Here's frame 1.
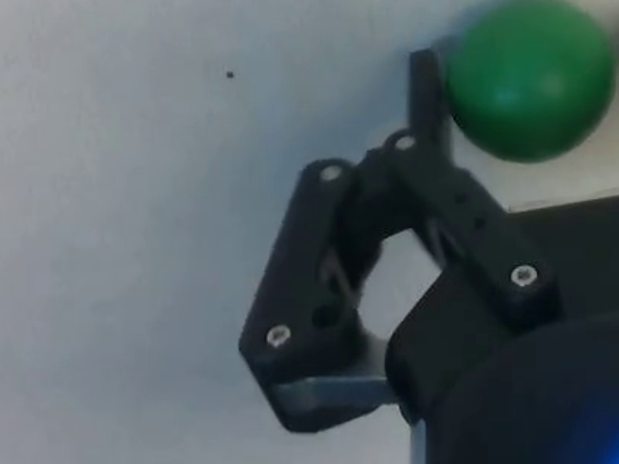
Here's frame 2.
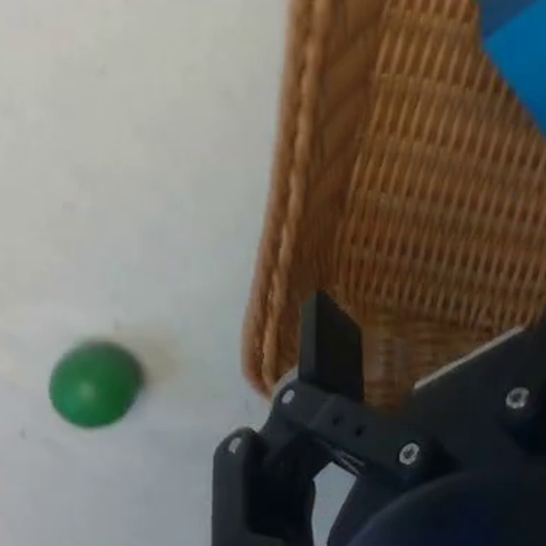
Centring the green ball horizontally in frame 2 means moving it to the right.
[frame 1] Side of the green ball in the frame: right.
